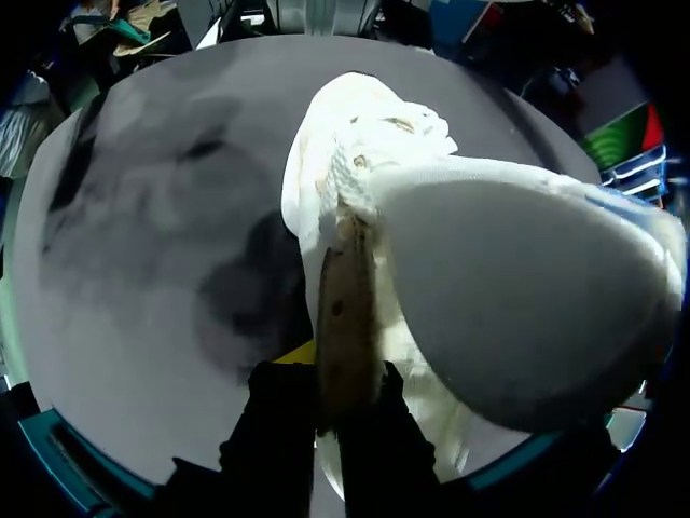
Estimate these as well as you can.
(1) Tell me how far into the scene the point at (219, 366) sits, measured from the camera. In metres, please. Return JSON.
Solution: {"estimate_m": 0.145}
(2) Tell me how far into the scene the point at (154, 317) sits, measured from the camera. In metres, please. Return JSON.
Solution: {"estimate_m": 0.141}
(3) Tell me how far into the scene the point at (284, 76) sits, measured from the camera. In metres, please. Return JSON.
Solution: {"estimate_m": 0.178}
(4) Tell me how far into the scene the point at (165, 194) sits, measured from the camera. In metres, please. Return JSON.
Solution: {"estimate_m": 0.152}
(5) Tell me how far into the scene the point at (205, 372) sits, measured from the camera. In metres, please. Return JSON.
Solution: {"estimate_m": 0.143}
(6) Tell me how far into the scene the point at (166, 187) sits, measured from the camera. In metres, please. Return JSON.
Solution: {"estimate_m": 0.153}
